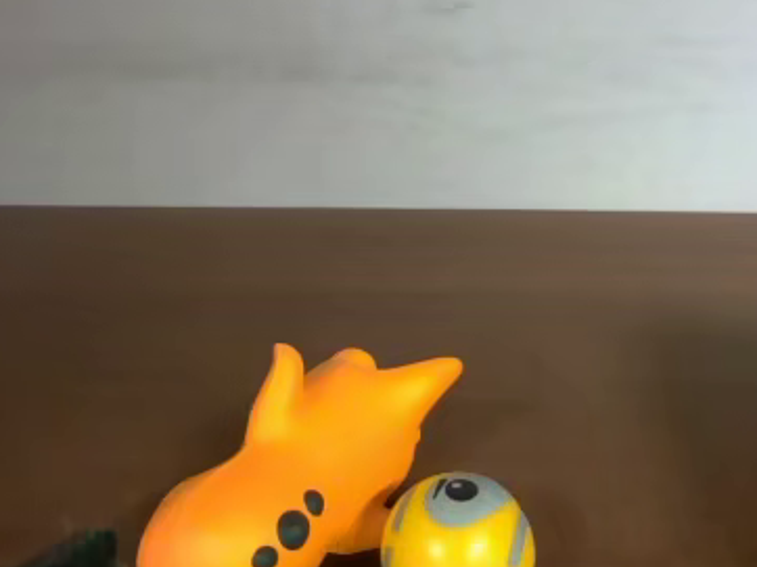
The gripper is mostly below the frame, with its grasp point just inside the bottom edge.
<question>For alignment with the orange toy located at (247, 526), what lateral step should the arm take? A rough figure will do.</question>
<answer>7 centimeters left</answer>
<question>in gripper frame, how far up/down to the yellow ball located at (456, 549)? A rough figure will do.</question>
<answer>11 centimeters down</answer>
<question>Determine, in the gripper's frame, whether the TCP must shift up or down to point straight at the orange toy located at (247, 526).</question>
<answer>down</answer>
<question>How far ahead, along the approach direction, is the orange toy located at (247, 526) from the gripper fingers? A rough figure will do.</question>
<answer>11 centimeters</answer>
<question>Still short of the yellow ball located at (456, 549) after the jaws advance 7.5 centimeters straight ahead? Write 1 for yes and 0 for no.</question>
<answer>1</answer>
